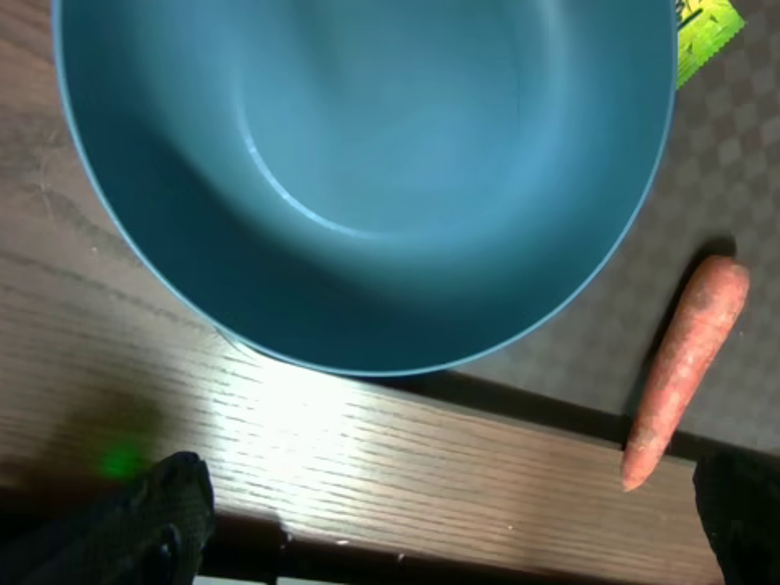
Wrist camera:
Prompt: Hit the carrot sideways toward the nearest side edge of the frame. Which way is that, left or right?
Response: right

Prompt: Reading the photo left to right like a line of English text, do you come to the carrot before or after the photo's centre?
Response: after

